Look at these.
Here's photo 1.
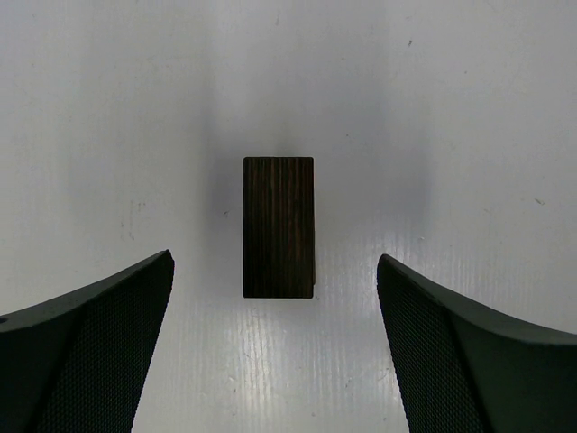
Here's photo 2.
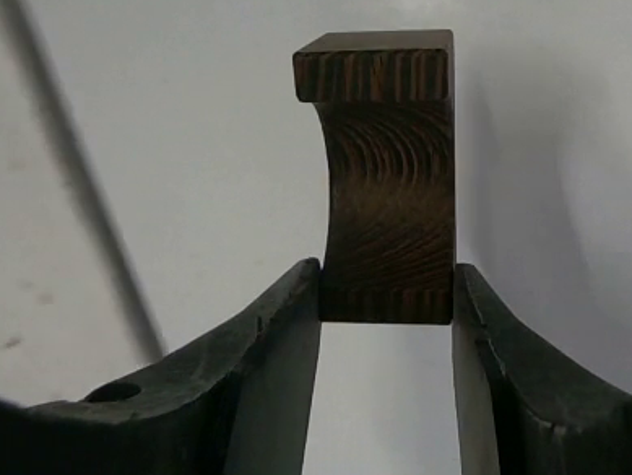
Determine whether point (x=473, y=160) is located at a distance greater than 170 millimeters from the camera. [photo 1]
Yep
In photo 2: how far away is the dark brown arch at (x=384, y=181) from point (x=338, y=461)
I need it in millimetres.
Approx. 156 millimeters
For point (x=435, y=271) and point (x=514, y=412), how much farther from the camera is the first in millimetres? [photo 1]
Approx. 173 millimeters
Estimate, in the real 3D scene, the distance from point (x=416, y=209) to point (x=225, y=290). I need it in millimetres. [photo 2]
Approx. 133 millimeters
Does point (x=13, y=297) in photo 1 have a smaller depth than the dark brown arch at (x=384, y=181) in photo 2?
Nope
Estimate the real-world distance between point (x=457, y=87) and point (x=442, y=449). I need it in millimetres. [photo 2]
Approx. 134 millimeters
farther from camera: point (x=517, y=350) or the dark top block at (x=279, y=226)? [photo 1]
The dark top block at (x=279, y=226)
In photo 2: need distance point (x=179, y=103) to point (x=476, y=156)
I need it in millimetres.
Approx. 113 millimeters
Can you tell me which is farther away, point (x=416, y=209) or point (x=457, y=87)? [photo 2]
Point (x=457, y=87)
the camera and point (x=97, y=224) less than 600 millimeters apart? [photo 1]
Yep
